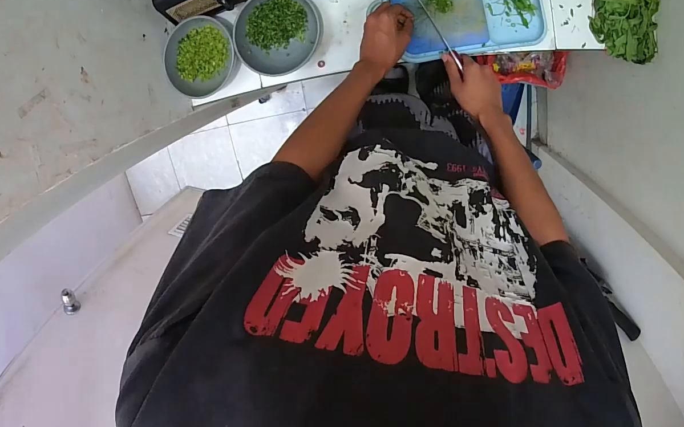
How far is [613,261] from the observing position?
80.7 cm

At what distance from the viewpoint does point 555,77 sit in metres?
0.984

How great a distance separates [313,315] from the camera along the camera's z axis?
0.782 feet

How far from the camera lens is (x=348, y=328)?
0.758 ft

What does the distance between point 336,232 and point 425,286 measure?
0.338 ft

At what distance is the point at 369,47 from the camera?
0.513 metres

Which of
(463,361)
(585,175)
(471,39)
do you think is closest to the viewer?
(463,361)

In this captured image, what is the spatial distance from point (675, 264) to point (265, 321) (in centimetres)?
89.5

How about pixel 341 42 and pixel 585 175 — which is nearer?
pixel 341 42

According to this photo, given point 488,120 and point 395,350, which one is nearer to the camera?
point 395,350

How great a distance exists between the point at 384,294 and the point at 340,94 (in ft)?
1.059

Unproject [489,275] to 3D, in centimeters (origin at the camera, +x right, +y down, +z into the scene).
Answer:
(13.7, 6.0, 30.7)

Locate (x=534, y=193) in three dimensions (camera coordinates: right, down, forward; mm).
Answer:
(258, -25, 422)

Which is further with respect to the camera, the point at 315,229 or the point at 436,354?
the point at 315,229

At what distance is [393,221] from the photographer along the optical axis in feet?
1.071

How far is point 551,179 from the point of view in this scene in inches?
48.88

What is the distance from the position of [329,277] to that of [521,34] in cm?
59.5

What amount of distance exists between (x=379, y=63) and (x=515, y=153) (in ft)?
0.812

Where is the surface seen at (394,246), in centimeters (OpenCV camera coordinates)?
(4.4, 2.9, 29.7)

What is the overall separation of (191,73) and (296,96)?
0.876 metres

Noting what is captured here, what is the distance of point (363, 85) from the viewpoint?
1.614 ft

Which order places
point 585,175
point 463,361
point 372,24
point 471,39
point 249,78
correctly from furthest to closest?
point 585,175 → point 249,78 → point 471,39 → point 372,24 → point 463,361

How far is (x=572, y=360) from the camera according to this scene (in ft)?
0.743
